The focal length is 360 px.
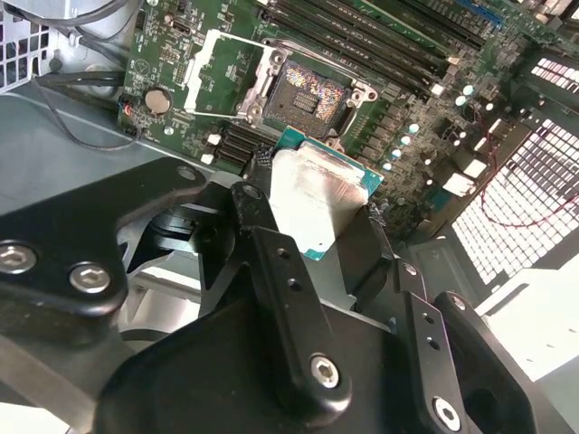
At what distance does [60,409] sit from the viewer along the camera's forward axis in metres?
0.054

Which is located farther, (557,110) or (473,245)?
(473,245)

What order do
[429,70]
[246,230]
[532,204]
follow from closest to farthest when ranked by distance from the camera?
[246,230]
[532,204]
[429,70]

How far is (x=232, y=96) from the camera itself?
0.979ft

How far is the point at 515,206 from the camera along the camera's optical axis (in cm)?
26.6

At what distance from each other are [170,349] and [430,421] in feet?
0.156

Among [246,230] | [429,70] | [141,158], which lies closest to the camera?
[246,230]

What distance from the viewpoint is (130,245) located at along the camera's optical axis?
0.086 meters

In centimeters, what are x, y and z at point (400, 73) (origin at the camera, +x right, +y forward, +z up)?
(8.9, 28.3, 11.2)

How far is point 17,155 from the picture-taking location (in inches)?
9.64

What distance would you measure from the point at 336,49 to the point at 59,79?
9.01 inches

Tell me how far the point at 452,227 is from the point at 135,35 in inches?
12.15

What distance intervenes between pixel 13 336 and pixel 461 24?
0.312 m

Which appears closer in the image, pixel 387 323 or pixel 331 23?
pixel 387 323

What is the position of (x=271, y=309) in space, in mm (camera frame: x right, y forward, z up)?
(-3, 71, -19)

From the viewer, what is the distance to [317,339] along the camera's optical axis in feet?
0.219

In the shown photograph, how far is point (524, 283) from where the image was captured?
23.2cm

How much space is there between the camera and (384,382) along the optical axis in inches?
2.91

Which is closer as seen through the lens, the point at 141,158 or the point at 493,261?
the point at 493,261

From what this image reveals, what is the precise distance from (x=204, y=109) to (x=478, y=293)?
0.263 m

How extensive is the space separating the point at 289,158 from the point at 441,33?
208 millimetres

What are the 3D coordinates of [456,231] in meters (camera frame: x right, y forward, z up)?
(0.149, 0.316, -0.014)

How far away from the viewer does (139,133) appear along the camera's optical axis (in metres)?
0.306
